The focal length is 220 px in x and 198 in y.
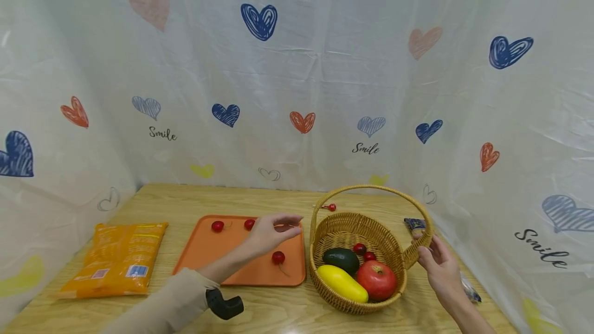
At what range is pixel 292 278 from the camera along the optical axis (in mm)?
510

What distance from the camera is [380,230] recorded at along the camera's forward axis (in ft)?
1.991

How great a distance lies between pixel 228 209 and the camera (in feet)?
2.237

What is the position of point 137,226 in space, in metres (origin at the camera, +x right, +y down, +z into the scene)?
(-0.406, 0.166, 0.540)

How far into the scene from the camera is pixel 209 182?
78.2cm

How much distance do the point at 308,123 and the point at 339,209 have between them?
13.84 inches

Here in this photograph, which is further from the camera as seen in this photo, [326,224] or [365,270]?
[326,224]

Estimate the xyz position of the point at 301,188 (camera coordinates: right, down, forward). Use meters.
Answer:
(0.009, 0.087, 0.804)

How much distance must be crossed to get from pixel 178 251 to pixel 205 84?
469mm

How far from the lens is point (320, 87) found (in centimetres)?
53.7

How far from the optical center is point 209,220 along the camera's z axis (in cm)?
62.6

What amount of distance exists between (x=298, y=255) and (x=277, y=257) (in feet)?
0.184

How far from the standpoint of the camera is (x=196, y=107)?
0.577 metres

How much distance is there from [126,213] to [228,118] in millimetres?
427

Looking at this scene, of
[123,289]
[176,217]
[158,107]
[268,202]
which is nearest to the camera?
[123,289]

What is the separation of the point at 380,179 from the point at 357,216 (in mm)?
223

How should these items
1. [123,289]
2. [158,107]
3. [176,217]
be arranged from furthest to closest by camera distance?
1. [176,217]
2. [158,107]
3. [123,289]

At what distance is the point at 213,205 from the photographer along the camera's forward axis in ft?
2.269

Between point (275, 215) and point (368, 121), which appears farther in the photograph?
point (368, 121)

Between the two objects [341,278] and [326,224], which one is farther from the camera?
[326,224]

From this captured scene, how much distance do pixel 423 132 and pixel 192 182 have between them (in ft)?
2.594

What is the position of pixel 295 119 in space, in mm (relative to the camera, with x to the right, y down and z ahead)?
(-11, -147, 598)

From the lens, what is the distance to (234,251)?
14.54 inches
